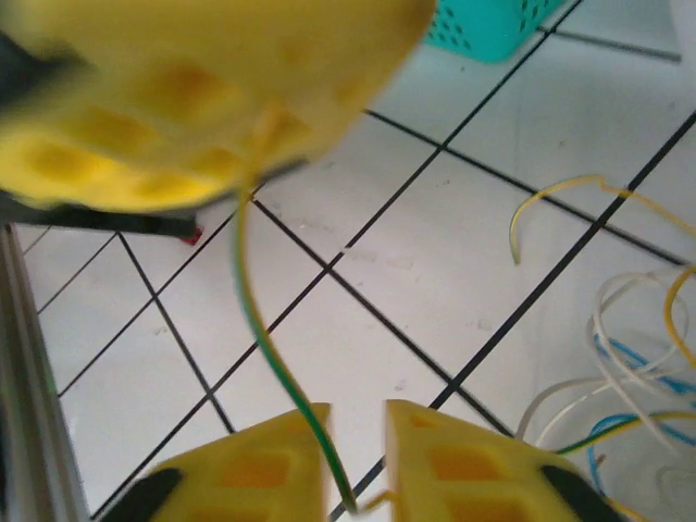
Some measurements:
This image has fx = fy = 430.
Distance of the point at [667, 312] from the lens?
[A] 17 cm [B] 9 cm [C] 5 cm [D] 3 cm
A
Distance of the point at [188, 195] from the lens?
[A] 7 cm [B] 4 cm [C] 14 cm
A
Distance of the point at [422, 179] from the lens?
[A] 25 cm [B] 12 cm
A
Distance of the point at [580, 482] from the lens?
[A] 3 cm [B] 6 cm [C] 2 cm
B
